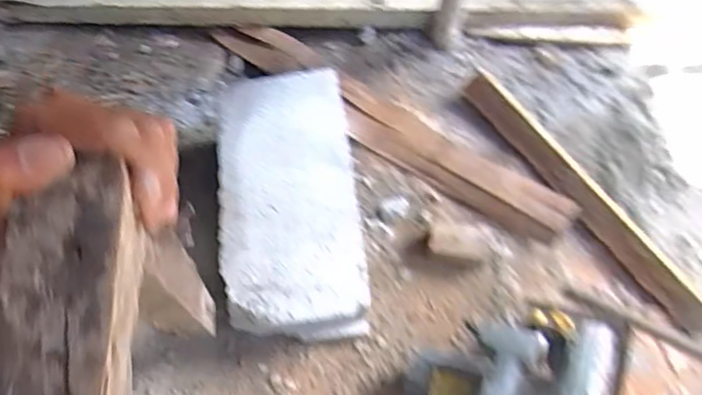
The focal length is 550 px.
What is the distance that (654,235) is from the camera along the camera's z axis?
2.913 ft

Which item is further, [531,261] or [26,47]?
[26,47]

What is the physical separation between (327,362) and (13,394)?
62.3cm

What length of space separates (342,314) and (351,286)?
0.128ft

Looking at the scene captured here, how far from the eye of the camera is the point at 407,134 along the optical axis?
96.7cm

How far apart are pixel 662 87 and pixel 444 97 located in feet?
1.157

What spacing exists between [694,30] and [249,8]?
31.85 inches

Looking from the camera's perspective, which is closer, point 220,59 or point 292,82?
point 292,82

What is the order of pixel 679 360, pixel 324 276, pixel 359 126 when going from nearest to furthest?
pixel 324 276 < pixel 679 360 < pixel 359 126

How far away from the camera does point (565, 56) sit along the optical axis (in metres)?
1.019

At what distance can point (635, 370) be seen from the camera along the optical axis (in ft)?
2.635

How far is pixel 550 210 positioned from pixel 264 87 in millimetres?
477

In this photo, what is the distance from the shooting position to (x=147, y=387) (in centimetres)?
76.0

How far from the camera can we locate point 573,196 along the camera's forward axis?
2.875ft

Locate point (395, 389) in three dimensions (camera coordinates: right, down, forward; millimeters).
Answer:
(60, 272, 787)

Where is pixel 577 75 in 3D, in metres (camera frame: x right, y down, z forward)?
(0.387, -0.210, 1.005)

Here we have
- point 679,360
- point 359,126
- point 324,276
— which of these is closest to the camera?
point 324,276

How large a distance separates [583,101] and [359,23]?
0.410 m

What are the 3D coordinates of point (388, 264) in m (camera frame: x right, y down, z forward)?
(0.055, 0.104, 0.869)

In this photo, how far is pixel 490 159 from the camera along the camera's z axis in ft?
3.012

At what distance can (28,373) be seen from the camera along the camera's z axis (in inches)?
8.19

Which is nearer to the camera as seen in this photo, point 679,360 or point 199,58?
point 679,360

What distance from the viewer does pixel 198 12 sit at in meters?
1.018
